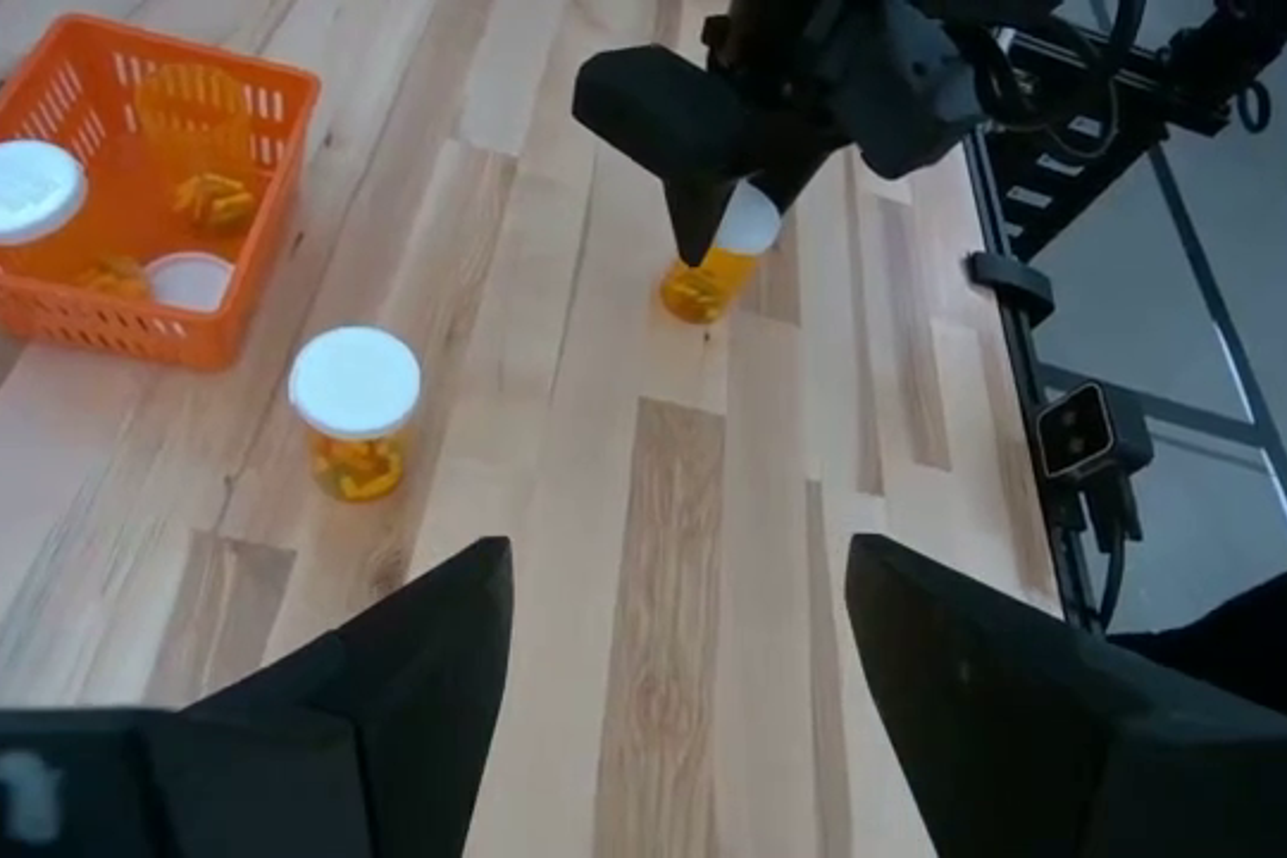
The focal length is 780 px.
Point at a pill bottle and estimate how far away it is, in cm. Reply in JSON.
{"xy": [356, 377], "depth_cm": 27.6}
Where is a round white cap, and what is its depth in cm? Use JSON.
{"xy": [751, 218], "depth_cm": 37.7}
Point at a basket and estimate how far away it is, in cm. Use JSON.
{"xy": [65, 103], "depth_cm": 33.9}
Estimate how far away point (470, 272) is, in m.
0.40
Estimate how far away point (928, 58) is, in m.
0.28
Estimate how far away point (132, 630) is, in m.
0.28
